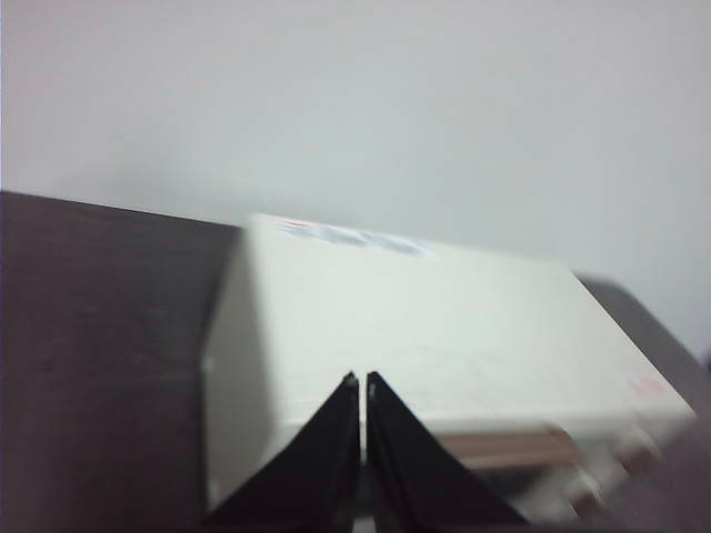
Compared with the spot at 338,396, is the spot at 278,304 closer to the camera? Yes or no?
No
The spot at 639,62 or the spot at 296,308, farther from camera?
Between the spot at 639,62 and the spot at 296,308, the one lying at greater depth is the spot at 639,62.
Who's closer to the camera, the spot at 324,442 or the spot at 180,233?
Of the two, the spot at 324,442 and the spot at 180,233, the one nearest the camera is the spot at 324,442.
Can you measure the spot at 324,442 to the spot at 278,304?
The spot at 278,304 lies at a distance from the spot at 324,442 of about 26.1 centimetres.
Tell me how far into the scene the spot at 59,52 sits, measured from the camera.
Along the camera's viewing axis, the spot at 59,52 is 55.6 centimetres out.
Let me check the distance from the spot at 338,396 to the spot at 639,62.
The spot at 639,62 lies at a distance from the spot at 338,396 of about 84.0 centimetres.
